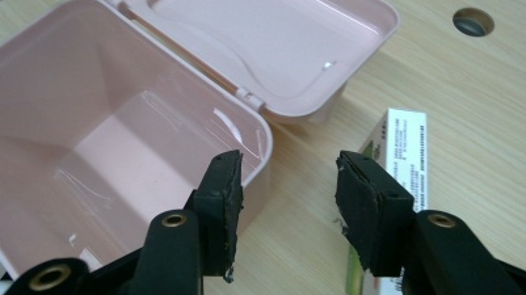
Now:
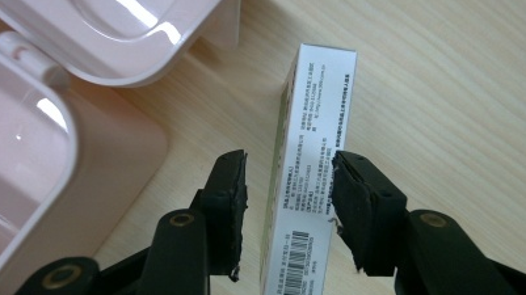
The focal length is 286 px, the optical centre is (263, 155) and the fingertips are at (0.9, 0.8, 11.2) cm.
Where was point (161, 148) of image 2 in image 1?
[267, 193]
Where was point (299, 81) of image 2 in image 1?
[390, 129]
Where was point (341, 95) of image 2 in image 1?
[420, 138]
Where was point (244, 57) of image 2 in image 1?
[327, 133]
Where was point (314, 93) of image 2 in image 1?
[401, 136]
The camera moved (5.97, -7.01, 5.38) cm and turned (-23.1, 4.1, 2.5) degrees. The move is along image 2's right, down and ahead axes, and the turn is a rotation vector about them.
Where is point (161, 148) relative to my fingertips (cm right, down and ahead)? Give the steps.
Match in image 1: (267, 193)
Lens distortion: small
Without the rotation = (267, 193) rotated by (23.1, -4.1, -2.5) degrees = (245, 76)
Disparity in x = 245 − 161 = 84 px
Pixels from centre = 245 − 263 = -18 px
Depth = (focal length × move right − pixels from centre × move ahead) / disparity = (286 × 5.97 − (-18) × 5.38) / 84 = (1707.42 − (-96.84)) / 84 = 1804.26 / 84 = 21.5 cm
Right of the camera = (x − centre x) × depth / focal length = (161 − 263) × 21.5 / 286 = -7.7 cm
Down from the camera = (y − centre y) × depth / focal length = (148 − 155) × 21.5 / 286 = -0.5 cm
From the fingertips = (right, down, depth) − fingertips = (-7.7, -0.5, 21.5) − (0.9, 0.8, 11.2) = (-8.6, -1.3, 10.3) cm
Between the fingers? no
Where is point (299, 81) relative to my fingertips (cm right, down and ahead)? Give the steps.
Match in image 1: (390, 129)
Lens distortion: small
Without the rotation = (390, 129) rotated by (23.1, -4.1, -2.5) degrees = (377, -2)
Disparity in y = -2 − 81 = -83 px
Pixels from centre = -2 − 155 = -157 px
Depth = (focal length × move down − pixels from centre × move ahead) / disparity = (286 × (-7.01) − (-157) × 5.38) / (-83) = (-2004.86 − (-844.66)) / (-83) = -1160.2 / (-83) = 14.0 cm
Right of the camera = (x − centre x) × depth / focal length = (299 − 263) × 14.0 / 286 = 1.8 cm
Down from the camera = (y − centre y) × depth / focal length = (81 − 155) × 14.0 / 286 = -3.6 cm
From the fingertips = (right, down, depth) − fingertips = (1.8, -3.6, 14.0) − (0.9, 0.8, 11.2) = (0.9, -4.4, 2.8) cm
Between the fingers? no
